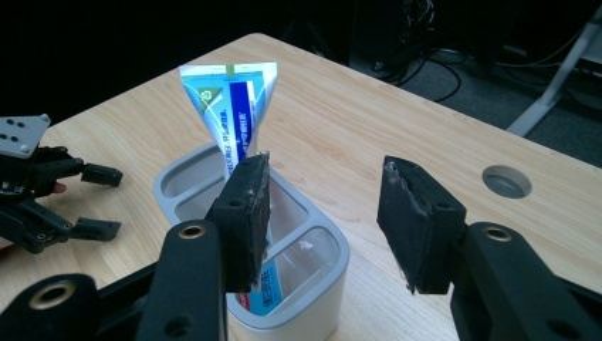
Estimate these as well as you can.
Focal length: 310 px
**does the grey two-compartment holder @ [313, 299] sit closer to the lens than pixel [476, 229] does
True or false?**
false

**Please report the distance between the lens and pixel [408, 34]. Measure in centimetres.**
approx. 156.3 cm

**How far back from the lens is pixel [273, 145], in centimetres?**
approx. 40.8 cm

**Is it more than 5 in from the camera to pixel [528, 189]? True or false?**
true

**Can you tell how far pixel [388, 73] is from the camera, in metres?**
approx. 1.636 m

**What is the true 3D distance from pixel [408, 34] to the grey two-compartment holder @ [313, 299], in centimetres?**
approx. 168.3 cm

